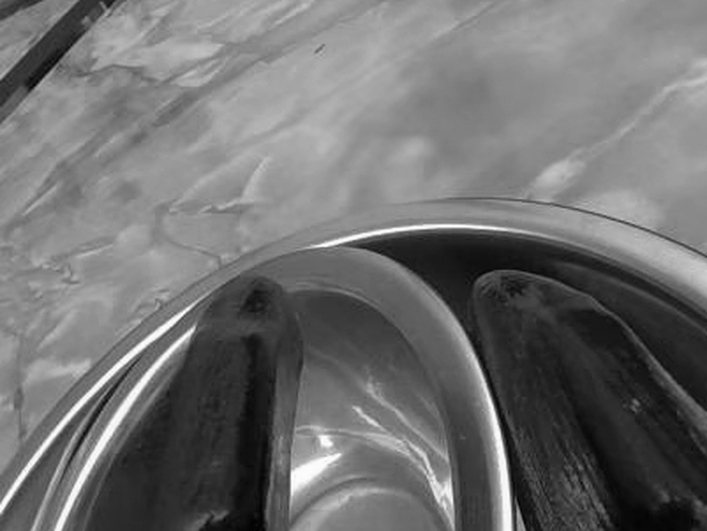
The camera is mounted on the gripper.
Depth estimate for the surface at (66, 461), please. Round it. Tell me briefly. Somewhere near 7 inches.
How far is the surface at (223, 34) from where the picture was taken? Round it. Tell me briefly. I'd say 19 inches.
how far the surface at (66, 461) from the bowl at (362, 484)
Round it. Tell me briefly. About 3 inches apart.
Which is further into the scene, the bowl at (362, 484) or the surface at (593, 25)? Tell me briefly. The surface at (593, 25) lies farther out.
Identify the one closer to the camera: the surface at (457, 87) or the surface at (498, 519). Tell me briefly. The surface at (498, 519), I think.
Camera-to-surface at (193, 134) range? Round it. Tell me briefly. The surface at (193, 134) sits about 15 inches away.
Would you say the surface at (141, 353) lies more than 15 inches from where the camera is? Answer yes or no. No
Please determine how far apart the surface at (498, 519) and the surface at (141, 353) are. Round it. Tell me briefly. Just about 5 inches.
